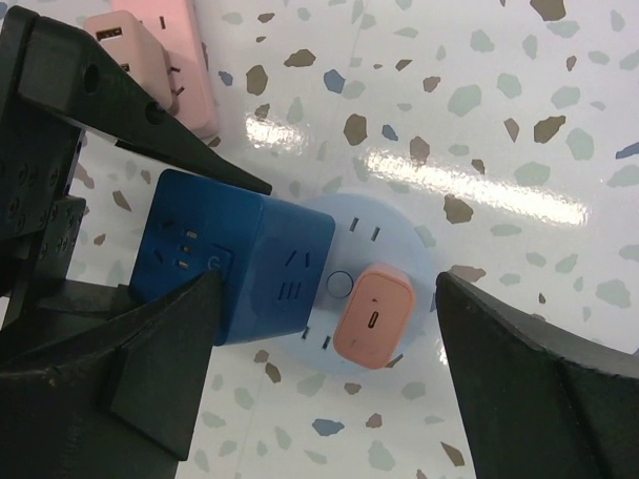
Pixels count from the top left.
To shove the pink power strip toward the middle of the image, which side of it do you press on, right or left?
left
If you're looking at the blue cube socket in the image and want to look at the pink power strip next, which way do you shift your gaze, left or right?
left
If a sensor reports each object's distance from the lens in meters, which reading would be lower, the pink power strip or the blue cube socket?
the blue cube socket
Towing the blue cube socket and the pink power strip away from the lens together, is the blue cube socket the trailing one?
yes
